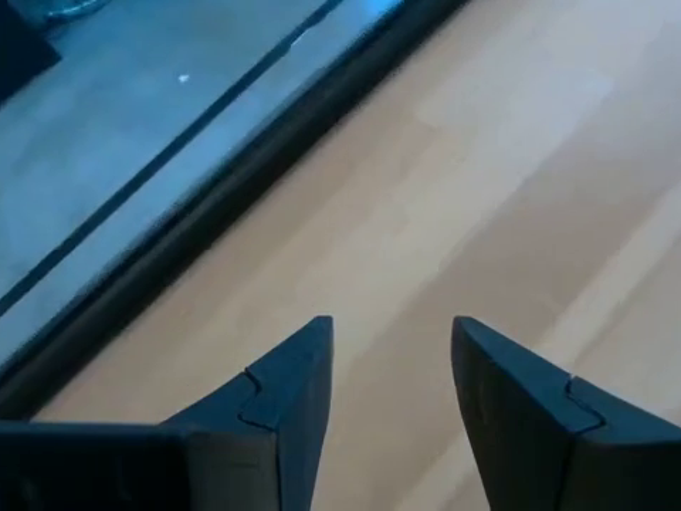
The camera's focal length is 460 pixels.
Input: Is the distance from the camera to the spot at pixel (88, 57) smaller than the distance from the camera to the spot at pixel (536, 330)? Answer in JSON.
Output: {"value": false}
Input: I want to know how far the spot at pixel (575, 112) is from the camera. Use inches. Answer in JSON.
Output: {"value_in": 8.2}
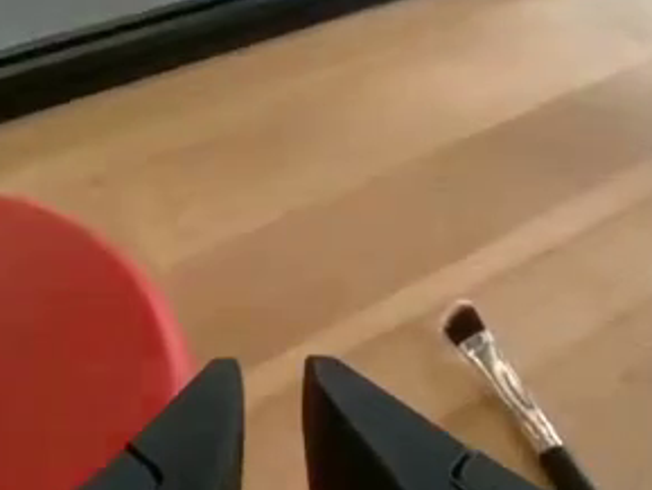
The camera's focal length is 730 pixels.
Input: Is the distance from the camera to the spot at pixel (538, 136) smaller than the distance from the camera to the spot at pixel (57, 141)? Answer in JSON.
Output: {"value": false}
Input: I want to know how far the spot at pixel (150, 337) is from the camera. Use inches. Answer in JSON.
Output: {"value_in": 7.5}
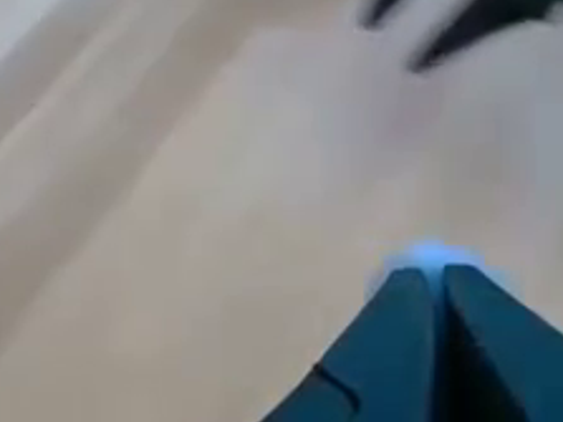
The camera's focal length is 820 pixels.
Input: Is the distance from the camera to the spot at pixel (506, 284) smaller than the distance from the camera to the spot at pixel (167, 107)? Answer in JSON.
Output: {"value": true}
Input: I want to know how far the spot at pixel (266, 342) is from the camera. Use inches. Answer in JSON.
Output: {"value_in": 17.3}
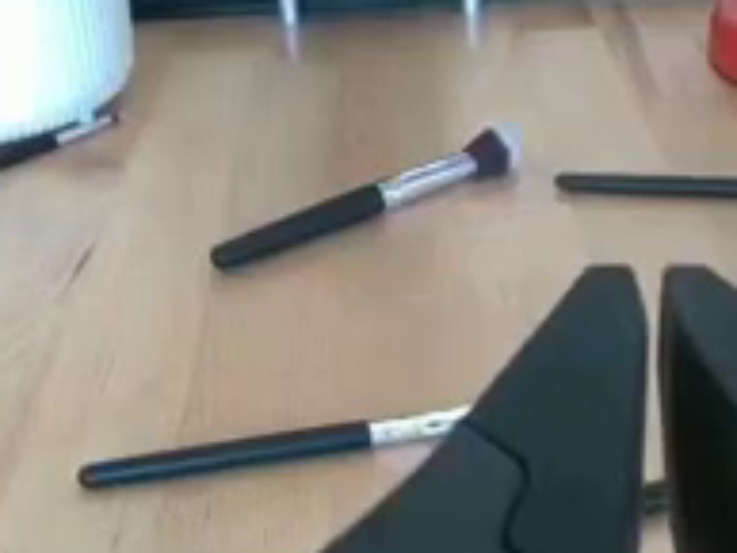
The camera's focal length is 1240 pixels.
Input: Is the distance from the camera to the spot at pixel (574, 490) smaller than the distance from the camera to the spot at pixel (231, 551)? Answer in JSON.
Output: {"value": true}
Input: I want to know how far the spot at pixel (574, 413) is from the camera. Use inches. Answer in JSON.
Output: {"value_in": 3.0}
